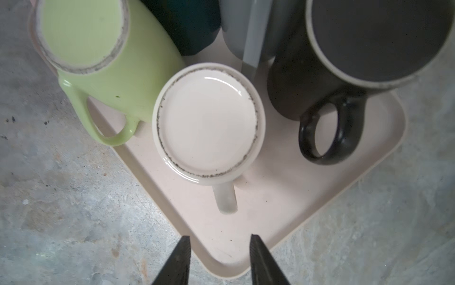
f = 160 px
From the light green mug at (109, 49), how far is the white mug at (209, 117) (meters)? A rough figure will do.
0.07

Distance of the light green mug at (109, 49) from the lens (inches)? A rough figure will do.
4

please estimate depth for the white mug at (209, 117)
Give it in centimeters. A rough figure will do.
11

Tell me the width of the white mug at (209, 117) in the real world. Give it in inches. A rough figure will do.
3

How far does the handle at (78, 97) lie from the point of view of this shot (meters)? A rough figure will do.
0.11

